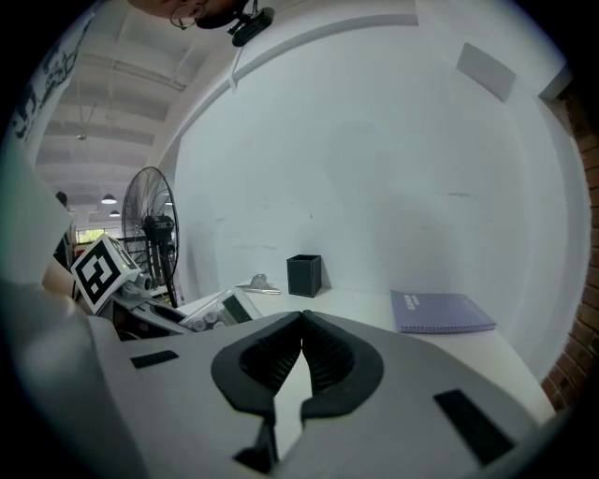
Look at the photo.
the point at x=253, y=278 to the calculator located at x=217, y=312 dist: 354 mm
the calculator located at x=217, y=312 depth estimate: 168 mm
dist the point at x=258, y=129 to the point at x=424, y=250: 855 mm
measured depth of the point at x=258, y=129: 590 mm
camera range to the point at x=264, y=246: 607 mm
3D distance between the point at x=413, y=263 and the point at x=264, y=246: 557 mm
